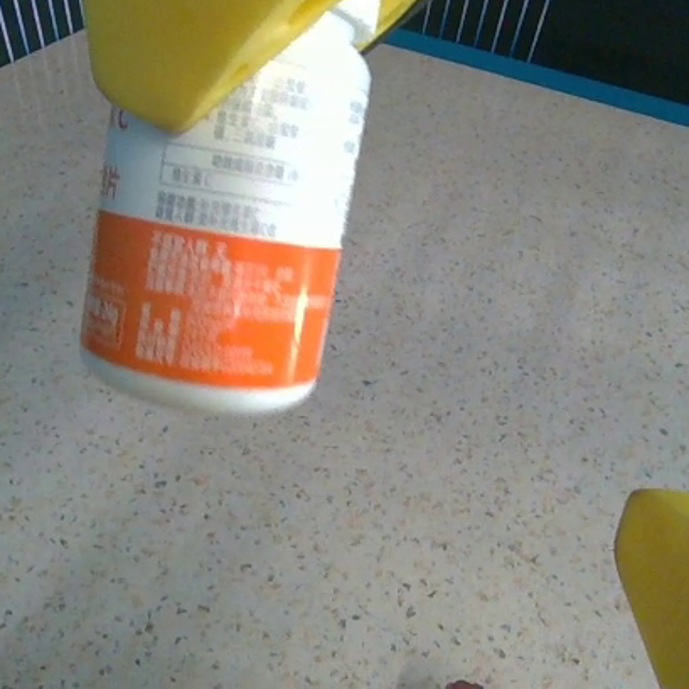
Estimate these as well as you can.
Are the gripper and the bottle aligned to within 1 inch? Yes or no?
No.
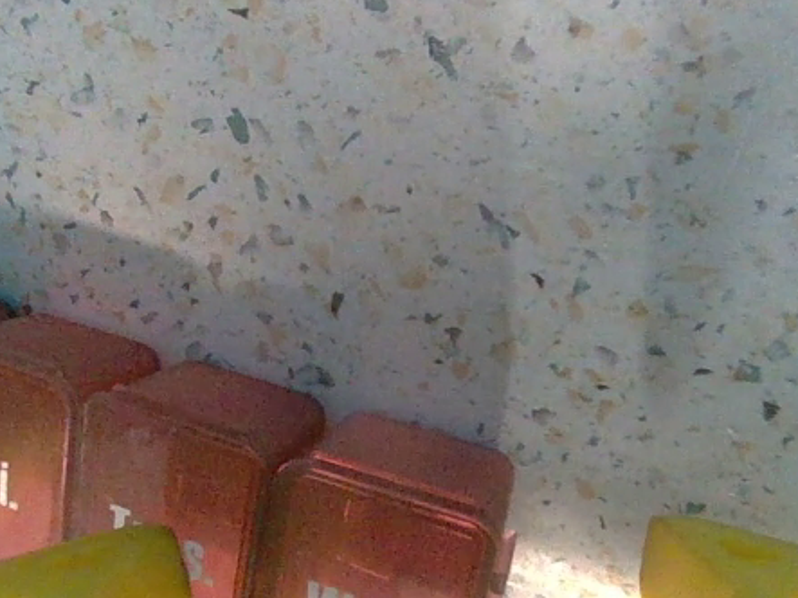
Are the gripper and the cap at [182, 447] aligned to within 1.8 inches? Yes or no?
Yes.
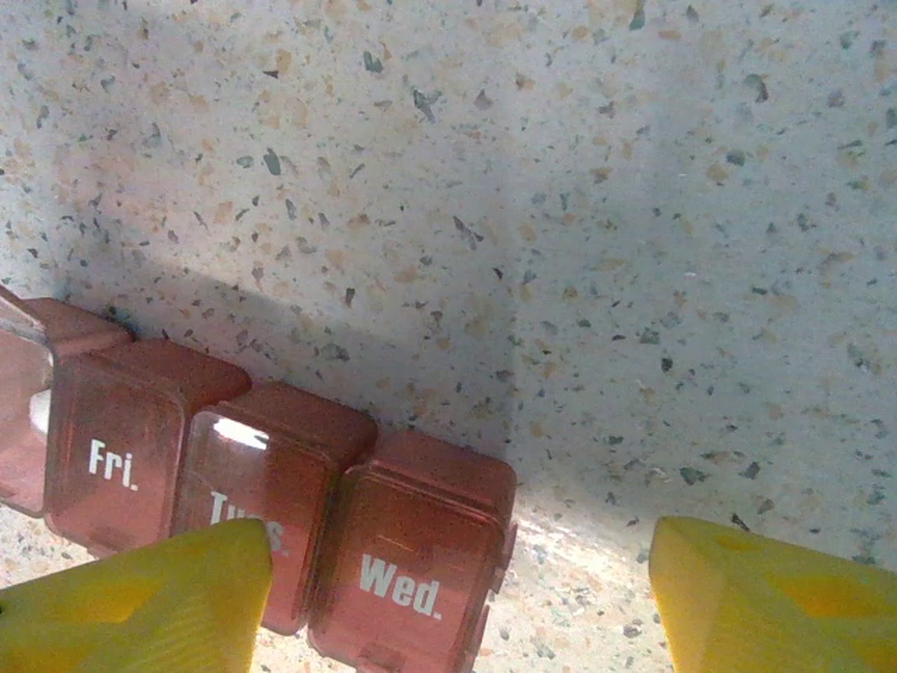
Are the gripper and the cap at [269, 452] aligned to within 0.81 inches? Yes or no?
No.
